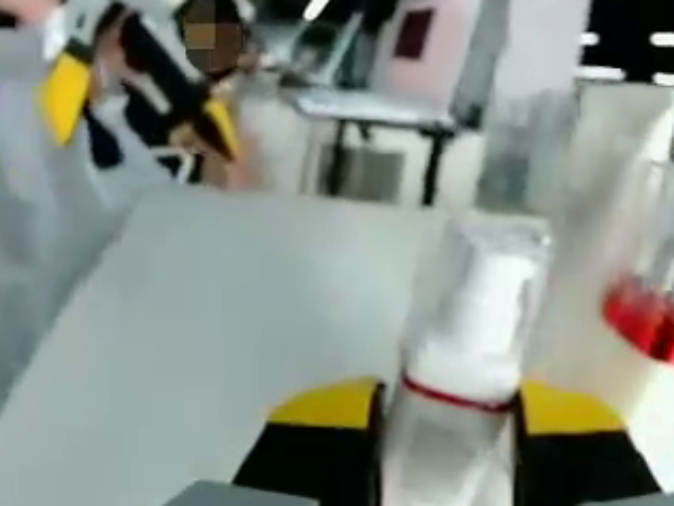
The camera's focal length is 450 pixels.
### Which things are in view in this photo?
Yellow-and-black grippers, a clear item with a red band, a pale surface, and a clear item with a red base.

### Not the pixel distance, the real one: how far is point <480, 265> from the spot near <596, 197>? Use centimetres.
about 6.4 centimeters

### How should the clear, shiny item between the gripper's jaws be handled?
Grip it gently to avoid crushing it.

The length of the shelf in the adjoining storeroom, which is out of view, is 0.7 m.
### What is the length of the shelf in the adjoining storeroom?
0.7 m

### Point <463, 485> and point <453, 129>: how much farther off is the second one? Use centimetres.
about 62.3 centimeters

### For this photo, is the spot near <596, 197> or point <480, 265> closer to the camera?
point <480, 265>

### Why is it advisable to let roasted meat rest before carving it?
Resting allows the juices to redistribute, so that less liquid is lost when the meat is carved.

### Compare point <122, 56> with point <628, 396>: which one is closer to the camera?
point <628, 396>

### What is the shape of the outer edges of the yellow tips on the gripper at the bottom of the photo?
The outer edges of the yellow tips are curved.

